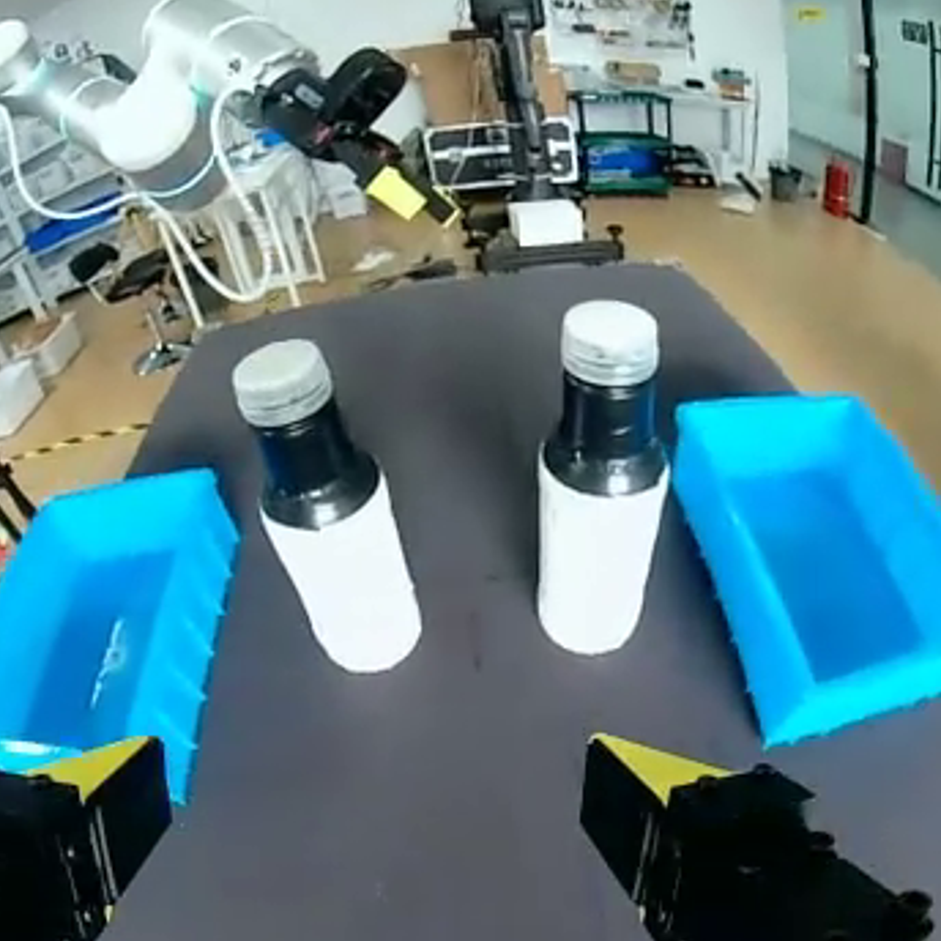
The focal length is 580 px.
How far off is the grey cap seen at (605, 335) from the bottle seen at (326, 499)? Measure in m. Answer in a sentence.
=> The actual distance between the bottle seen at (326, 499) and the grey cap seen at (605, 335) is close to 0.136 metres.
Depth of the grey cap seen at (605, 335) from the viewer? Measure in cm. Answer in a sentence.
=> The camera sees the grey cap seen at (605, 335) at a depth of 20.4 centimetres.
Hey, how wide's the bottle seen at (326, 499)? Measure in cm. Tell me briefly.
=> The bottle seen at (326, 499) has a width of 5.8 centimetres.
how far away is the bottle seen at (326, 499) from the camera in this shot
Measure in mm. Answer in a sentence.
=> The camera is separated from the bottle seen at (326, 499) by 252 millimetres.
